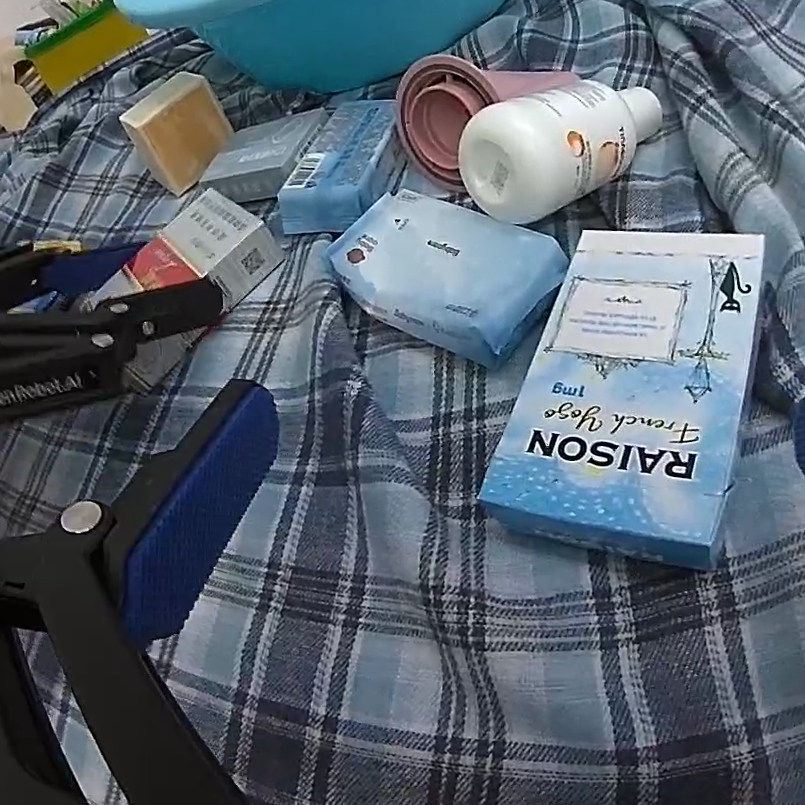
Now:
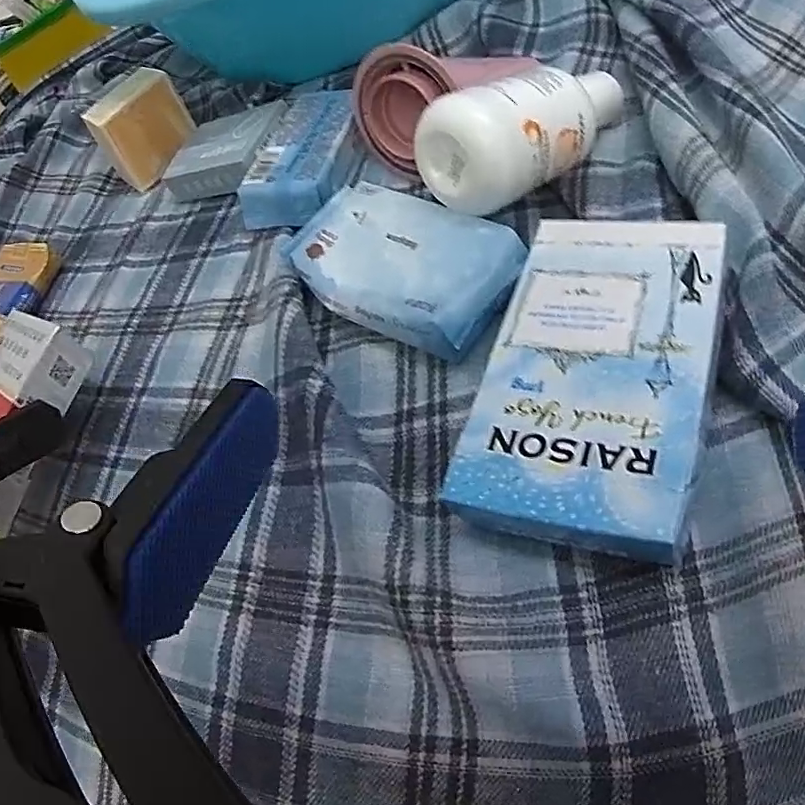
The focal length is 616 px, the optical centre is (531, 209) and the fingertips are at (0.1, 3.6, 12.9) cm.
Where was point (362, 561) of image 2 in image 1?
[395, 561]
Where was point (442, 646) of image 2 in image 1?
[474, 647]
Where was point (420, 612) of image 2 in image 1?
[453, 613]
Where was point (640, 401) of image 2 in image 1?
[680, 407]
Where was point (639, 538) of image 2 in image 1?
[676, 540]
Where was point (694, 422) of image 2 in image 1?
[732, 428]
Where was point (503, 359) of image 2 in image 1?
[544, 364]
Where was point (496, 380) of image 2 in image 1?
[537, 385]
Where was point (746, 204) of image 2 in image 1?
[783, 217]
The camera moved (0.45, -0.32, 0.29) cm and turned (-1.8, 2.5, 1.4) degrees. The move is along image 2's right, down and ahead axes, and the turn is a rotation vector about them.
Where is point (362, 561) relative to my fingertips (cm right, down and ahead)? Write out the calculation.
In image 1: (395, 561)
Lens distortion: too large to triangulate
Depth ~ 13.1 cm
Right of the camera ~ -4.2 cm
Down from the camera ~ 8.8 cm
From the fingertips = (right, down, depth) - fingertips = (-4.2, 8.8, 13.1) - (0.1, 3.6, 12.9) = (-4.3, 5.2, 0.2) cm
If I closed now, would that point be between the fingertips? no
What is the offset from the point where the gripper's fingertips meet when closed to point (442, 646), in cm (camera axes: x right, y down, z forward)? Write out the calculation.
In image 1: (474, 647)
Lens distortion: too large to triangulate
Depth ~ 11.2 cm
Right of the camera ~ -2.0 cm
Down from the camera ~ 9.8 cm
From the fingertips = (right, down, depth) - fingertips = (-2.0, 9.8, 11.2) - (0.1, 3.6, 12.9) = (-2.1, 6.2, -1.7) cm
If I closed now, would that point be between the fingertips? no
